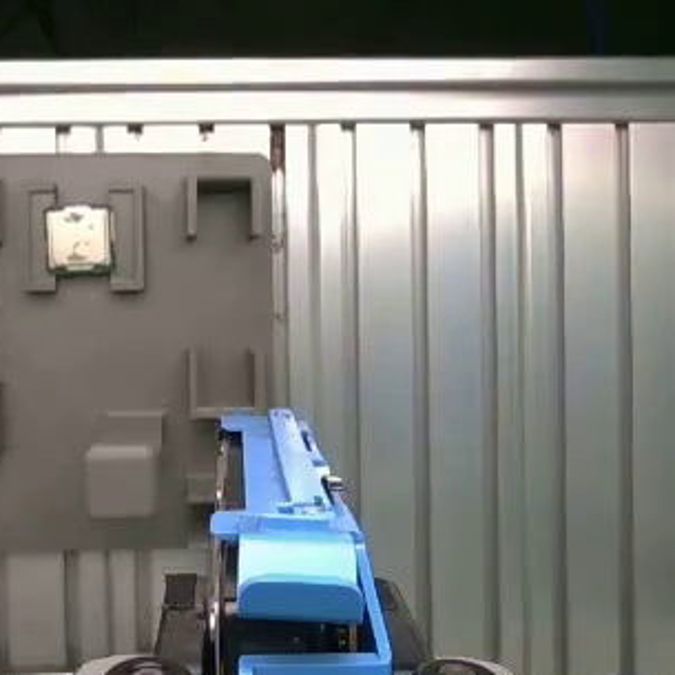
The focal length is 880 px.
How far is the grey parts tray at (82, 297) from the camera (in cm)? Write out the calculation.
Actual size ≈ 21.4 cm
Opposite edges: (82, 158), (82, 547)
Size in the image = 547 - 158 = 389 px
Depth = focal length · actual size / size in the image = 880 · 21.4 / 389 = 48.4 cm
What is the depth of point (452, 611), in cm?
50.2
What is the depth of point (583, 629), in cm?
50.6
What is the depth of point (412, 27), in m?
1.348
